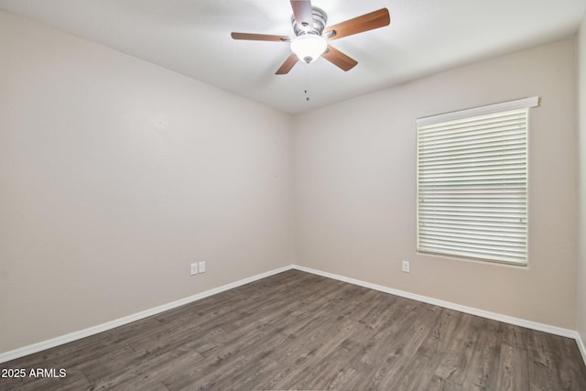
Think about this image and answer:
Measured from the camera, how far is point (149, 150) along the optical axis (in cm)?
263

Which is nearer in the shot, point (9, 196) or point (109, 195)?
point (9, 196)

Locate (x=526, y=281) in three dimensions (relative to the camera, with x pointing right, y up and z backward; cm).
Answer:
(218, -81, -235)

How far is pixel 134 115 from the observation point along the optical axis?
253cm

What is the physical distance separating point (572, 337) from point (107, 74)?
187 inches

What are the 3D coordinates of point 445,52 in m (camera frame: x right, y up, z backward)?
(1.45, 1.36, -2.40)

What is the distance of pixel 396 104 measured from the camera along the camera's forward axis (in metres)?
3.13

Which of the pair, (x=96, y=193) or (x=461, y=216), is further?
(x=461, y=216)

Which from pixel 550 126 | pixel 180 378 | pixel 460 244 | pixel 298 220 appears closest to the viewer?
pixel 180 378

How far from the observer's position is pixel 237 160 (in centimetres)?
347

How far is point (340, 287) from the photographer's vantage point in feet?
11.1

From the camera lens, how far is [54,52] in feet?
6.86

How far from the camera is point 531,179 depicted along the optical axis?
2316 millimetres

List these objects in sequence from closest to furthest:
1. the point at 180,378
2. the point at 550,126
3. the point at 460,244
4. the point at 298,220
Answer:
the point at 180,378
the point at 550,126
the point at 460,244
the point at 298,220

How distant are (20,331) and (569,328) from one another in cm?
452

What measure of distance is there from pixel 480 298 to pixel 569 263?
0.78m

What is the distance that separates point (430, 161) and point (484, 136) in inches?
21.2

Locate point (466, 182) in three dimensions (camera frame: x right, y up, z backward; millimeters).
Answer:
(1835, 136, -2658)

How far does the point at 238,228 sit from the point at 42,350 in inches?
81.9

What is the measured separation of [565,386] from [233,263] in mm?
3151

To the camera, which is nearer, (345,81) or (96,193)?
(96,193)

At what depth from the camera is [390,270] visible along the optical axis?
3.20 metres

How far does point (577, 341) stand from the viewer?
6.86 ft
